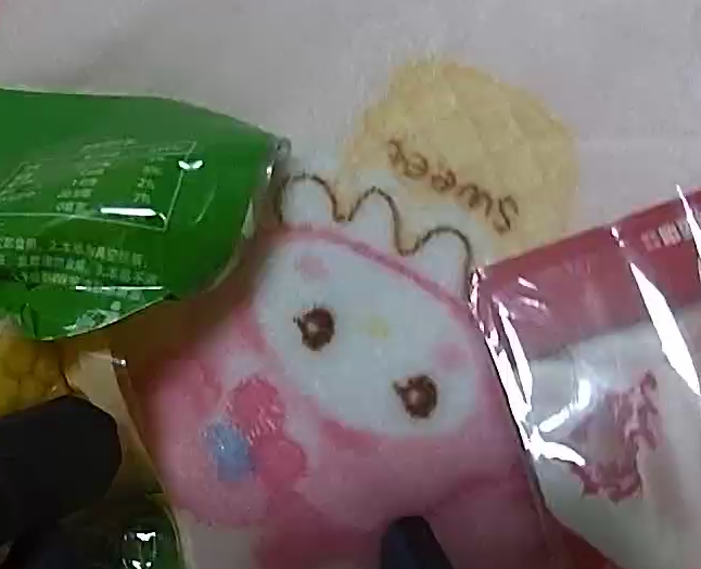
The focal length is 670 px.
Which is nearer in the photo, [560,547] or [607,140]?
[560,547]

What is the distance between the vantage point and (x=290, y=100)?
0.12 meters

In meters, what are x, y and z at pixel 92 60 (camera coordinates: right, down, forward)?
(-0.049, -0.045, 0.119)

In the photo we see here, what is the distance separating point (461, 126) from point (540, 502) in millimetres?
62

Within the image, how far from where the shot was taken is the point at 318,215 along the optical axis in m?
0.11

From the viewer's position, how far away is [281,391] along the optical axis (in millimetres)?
100

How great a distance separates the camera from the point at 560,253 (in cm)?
10.5

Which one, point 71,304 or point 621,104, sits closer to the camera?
point 71,304

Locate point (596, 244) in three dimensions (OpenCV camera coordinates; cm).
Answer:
(4.1, -0.7, 10.5)

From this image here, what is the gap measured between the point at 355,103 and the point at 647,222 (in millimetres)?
54

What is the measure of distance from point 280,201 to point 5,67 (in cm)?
6.7

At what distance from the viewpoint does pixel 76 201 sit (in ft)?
0.31

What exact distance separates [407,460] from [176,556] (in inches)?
1.51

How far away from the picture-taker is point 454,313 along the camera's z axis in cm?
10.3

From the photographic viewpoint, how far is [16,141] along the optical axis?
0.10m

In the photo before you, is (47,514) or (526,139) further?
(526,139)

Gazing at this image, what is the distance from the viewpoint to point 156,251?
9.4 centimetres

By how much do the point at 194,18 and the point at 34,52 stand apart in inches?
1.35

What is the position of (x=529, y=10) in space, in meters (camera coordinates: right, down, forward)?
(0.036, -0.053, 0.120)

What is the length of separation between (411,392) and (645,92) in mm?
72

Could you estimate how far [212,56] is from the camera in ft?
0.39
